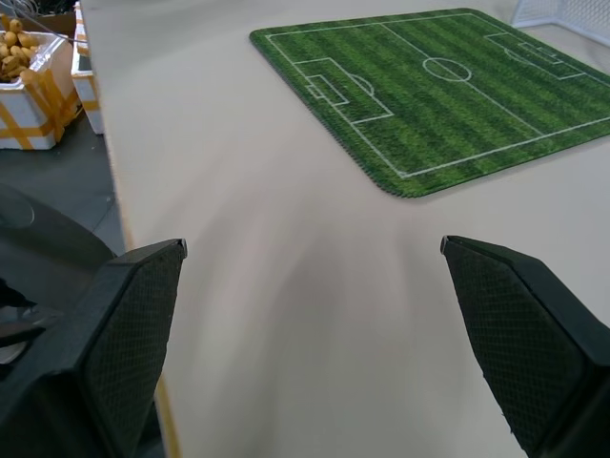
Is the point at x=530, y=32 farther from the camera than the mat at pixel x=447, y=85? Answer yes or no.
yes
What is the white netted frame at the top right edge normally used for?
As a goal in a football game
Less than 90cm from the camera: is that where the point at x=358, y=20 is? Answer yes or no.
yes
Please verify whether the lens is less than 10cm from the point at x=272, y=78. Answer yes or no.
no
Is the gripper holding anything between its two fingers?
No, nothing
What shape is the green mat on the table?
It is a rectangle with rounded corners.
